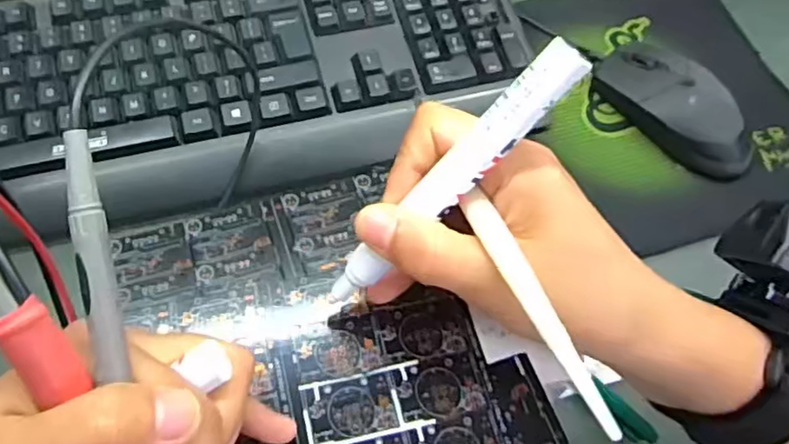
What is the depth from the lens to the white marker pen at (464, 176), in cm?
23.3
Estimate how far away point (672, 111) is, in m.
0.413
